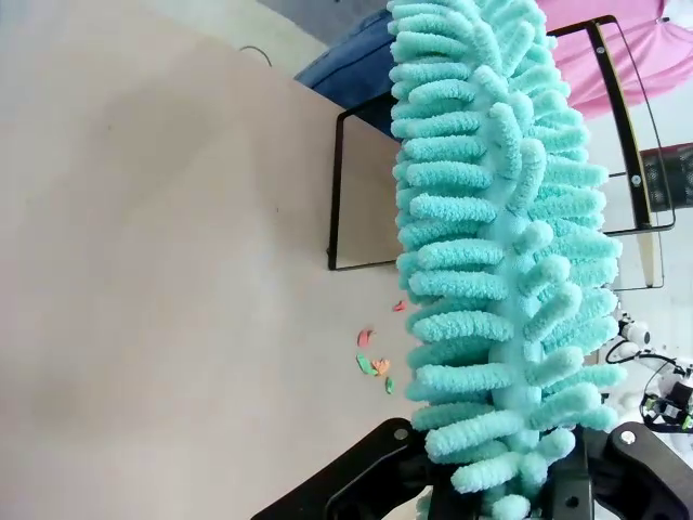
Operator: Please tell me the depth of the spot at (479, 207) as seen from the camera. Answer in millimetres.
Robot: 107
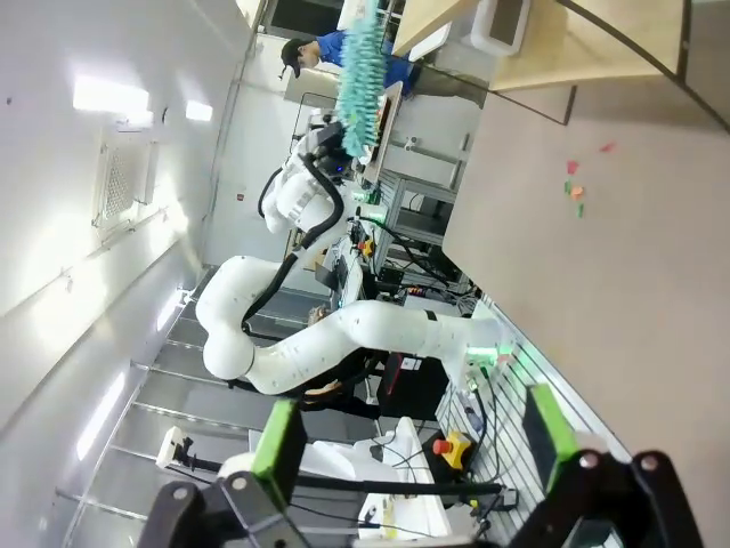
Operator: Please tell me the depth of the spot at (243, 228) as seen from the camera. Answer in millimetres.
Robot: 5936
